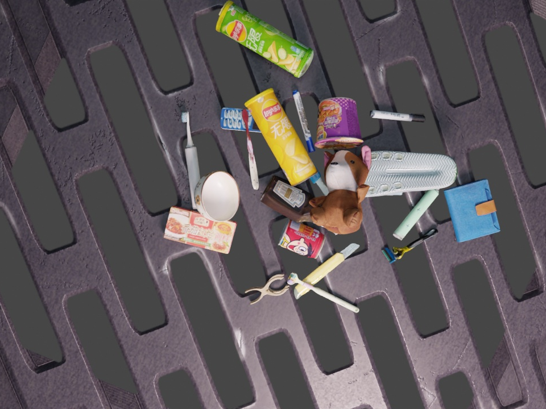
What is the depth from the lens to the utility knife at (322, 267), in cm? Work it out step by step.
Edges: (294, 295), (354, 243)
Actual size parallel to the image plane ≈ 18.7 cm
Size in the image = √((354 - 294)² + (295 - 243)²) = 79 px
Focal length ≈ 520 px
Depth = focal length × actual size / size in the image = 520 × 18.7 / 79 = 123.1 cm
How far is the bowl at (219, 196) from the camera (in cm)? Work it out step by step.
Edges: (217, 170), (217, 221)
Actual size parallel to the image plane ≈ 11.3 cm
Size in the image = 221 - 170 = 51 px
Depth = focal length × actual size / size in the image = 520 × 11.3 / 51 = 115.2 cm
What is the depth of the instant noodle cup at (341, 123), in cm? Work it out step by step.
Edges: (338, 97), (338, 149)
Actual size parallel to the image plane ≈ 11.8 cm
Size in the image = 149 - 97 = 52 px
Depth = focal length × actual size / size in the image = 520 × 11.8 / 52 = 118.0 cm
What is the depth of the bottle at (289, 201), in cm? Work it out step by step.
Edges: (265, 188), (308, 211)
Actual size parallel to the image plane ≈ 11.3 cm
Size in the image = √((308 - 265)² + (211 - 188)²) = 49 px
Depth = focal length × actual size / size in the image = 520 × 11.3 / 49 = 119.9 cm
